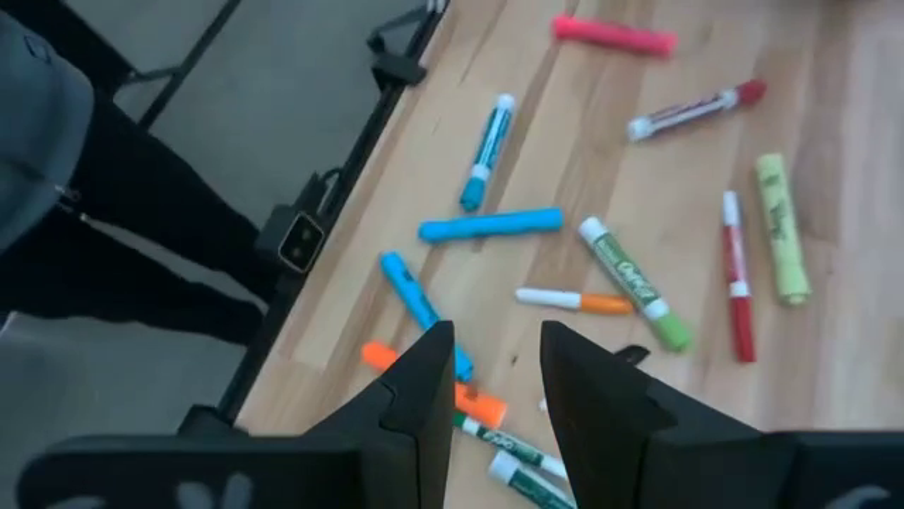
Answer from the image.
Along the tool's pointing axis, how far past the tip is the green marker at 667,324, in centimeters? 19.5
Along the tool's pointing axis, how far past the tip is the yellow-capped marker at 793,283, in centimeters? 20.3
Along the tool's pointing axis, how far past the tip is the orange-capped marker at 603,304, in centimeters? 21.8
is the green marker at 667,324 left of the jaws No
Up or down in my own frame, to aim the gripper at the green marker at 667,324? down
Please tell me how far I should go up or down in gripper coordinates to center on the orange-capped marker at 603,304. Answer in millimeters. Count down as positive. 100
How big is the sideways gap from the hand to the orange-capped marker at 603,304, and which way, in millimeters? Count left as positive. -104
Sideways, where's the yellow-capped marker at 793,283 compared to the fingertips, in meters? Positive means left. -0.233
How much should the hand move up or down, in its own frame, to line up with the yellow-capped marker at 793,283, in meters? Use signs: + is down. 0.076
